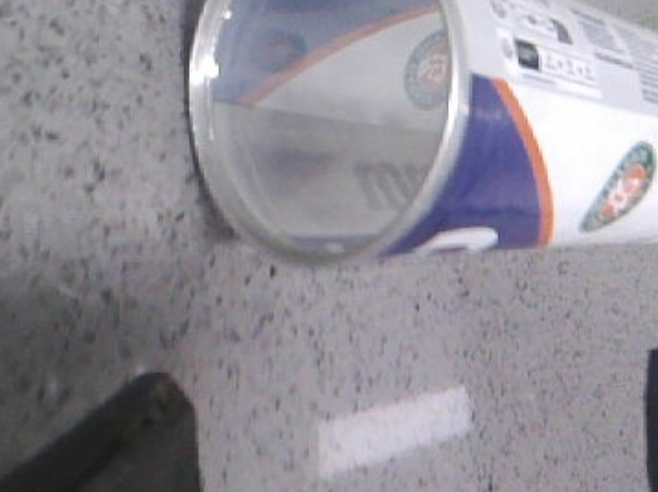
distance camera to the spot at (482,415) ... 28.1 cm.
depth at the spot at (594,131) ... 19.7 cm.
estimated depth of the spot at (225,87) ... 20.6 cm.
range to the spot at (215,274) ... 20.8 cm.
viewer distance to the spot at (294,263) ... 19.0 cm.
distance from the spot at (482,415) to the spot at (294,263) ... 11.8 cm.
